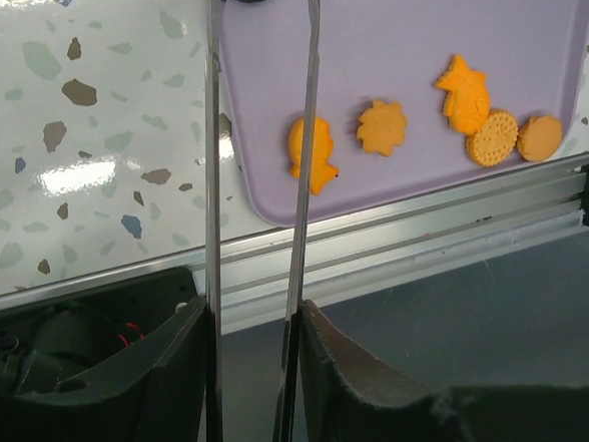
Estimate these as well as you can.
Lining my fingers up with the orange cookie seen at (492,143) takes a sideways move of 0.201 m right.
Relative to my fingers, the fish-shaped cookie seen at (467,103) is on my right.
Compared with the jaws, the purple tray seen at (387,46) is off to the right.
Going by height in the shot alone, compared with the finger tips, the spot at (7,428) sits lower.
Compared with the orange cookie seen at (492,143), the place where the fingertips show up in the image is lower.
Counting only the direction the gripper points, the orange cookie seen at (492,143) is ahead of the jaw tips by 0.208 m.
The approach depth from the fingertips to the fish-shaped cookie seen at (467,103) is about 0.209 m.
